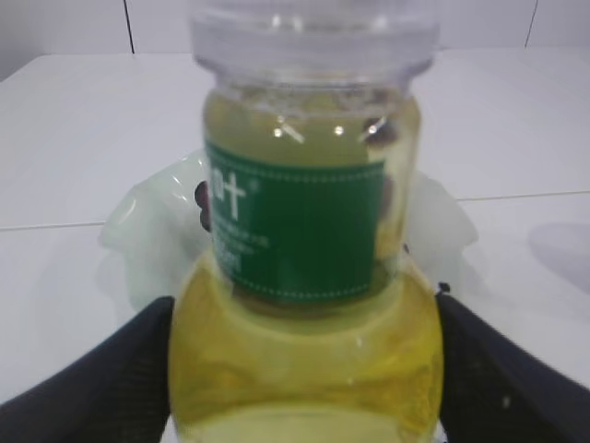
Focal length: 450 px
Work out how far the point at (472, 74) is from the camera's viewpoint.
1: 157 cm
2: 680 cm
3: 76 cm
4: 327 cm
3: 76 cm
From this vantage point, how far off is the point at (158, 224)?
1: 30 cm
2: 45 cm
3: 13 cm
4: 19 cm
1: 30 cm
The point at (159, 198) is how far from the point at (472, 74)?
1: 63 cm
2: 33 cm
3: 119 cm
4: 224 cm
1: 63 cm
What is the depth value of the point at (156, 79)?
1: 43 cm
2: 71 cm
2: 71 cm
In this picture, how far from the camera is the point at (131, 216)?
1: 61 cm
2: 28 cm
3: 130 cm
4: 13 cm
2: 28 cm
Need the closer of the point at (159, 198) and the point at (398, 17) to the camera.
1: the point at (398, 17)
2: the point at (159, 198)
2: the point at (159, 198)
